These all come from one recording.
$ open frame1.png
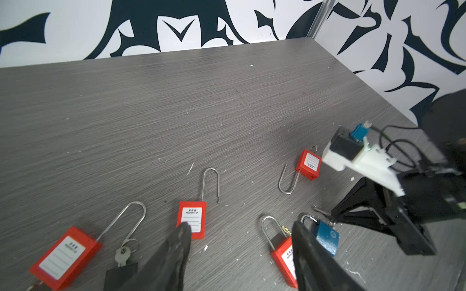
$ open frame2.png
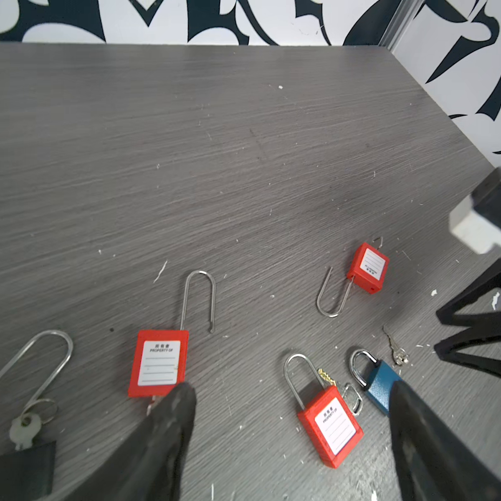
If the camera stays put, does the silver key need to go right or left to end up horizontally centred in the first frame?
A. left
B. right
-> B. right
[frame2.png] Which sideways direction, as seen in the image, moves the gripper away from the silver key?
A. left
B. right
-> B. right
